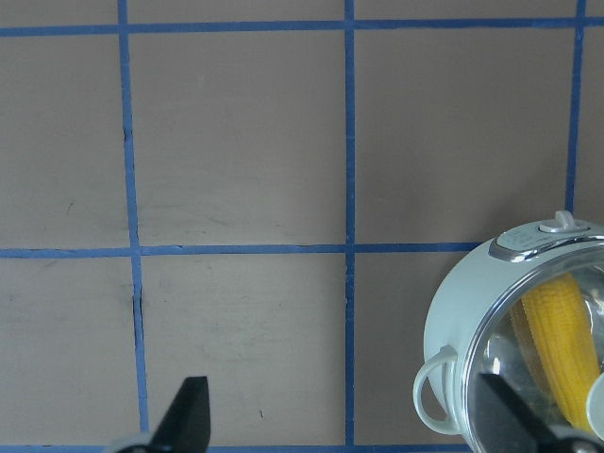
the lid at (540, 337) left or right of hand - right
the corn at (554, 307) offset from gripper (L/R) - 8.5 in to the right
the corn at (554, 307) distance along gripper axis - 9.2 in
the lid at (540, 337) forward offset from fingertips along the gripper's pointing direction - 9.8 in
